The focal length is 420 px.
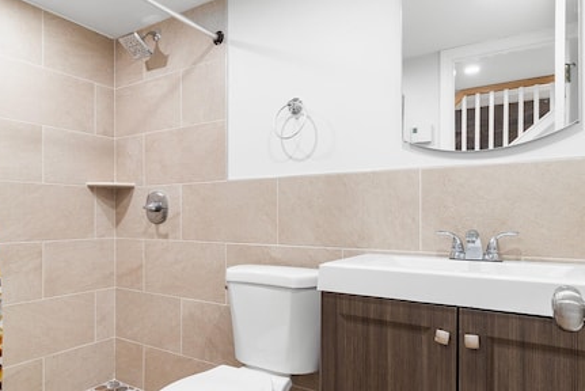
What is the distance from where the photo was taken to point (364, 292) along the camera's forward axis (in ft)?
4.15

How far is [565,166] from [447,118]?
1.31 feet

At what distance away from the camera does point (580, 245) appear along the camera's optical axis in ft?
4.56

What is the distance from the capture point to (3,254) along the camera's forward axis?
1.88 meters

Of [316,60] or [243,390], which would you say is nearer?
[243,390]

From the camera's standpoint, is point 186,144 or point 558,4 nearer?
point 558,4

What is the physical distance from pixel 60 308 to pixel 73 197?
61 centimetres

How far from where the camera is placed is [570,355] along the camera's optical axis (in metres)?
1.02

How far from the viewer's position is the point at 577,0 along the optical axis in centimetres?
146

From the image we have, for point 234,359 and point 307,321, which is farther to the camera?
point 234,359

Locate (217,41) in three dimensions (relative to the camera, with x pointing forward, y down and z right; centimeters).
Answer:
(210, -76, -38)

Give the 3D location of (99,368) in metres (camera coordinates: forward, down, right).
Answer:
(2.29, 1.02, -1.13)

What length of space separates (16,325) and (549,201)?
2.32m

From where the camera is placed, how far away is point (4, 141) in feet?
6.31

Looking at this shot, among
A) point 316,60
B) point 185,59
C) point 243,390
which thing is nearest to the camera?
point 243,390

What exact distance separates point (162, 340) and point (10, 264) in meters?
0.86

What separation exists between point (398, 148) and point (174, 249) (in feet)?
4.08

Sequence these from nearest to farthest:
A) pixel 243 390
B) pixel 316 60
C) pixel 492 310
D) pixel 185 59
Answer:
pixel 492 310, pixel 243 390, pixel 316 60, pixel 185 59

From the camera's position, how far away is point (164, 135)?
2.26 m

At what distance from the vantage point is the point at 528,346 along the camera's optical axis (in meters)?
1.06

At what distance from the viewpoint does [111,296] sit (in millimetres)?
2391

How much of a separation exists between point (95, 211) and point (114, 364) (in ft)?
3.08

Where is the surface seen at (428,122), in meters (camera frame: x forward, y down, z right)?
(1.64, -0.26, 0.49)
